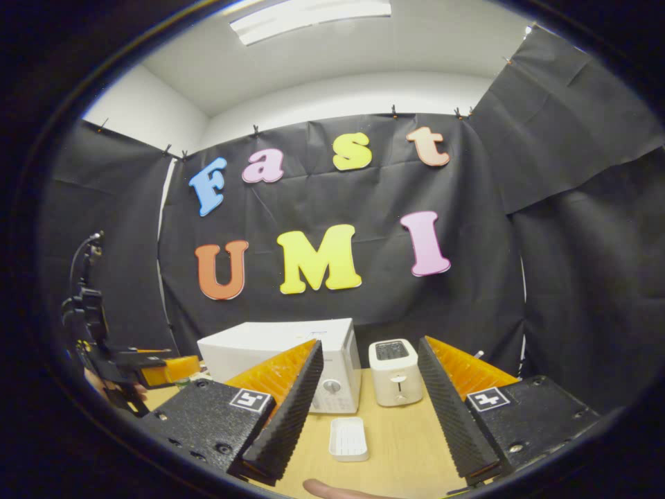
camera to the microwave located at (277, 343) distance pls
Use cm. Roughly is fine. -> It's 51 centimeters away.
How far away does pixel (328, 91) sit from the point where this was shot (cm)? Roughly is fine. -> About 139 centimeters from the camera.
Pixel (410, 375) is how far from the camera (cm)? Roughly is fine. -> Close to 44 centimeters.
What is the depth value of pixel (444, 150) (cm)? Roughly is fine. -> Looks like 92 centimeters.
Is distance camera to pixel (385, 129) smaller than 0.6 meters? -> Nope
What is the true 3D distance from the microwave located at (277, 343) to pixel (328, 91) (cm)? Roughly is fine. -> They're about 194 centimeters apart.
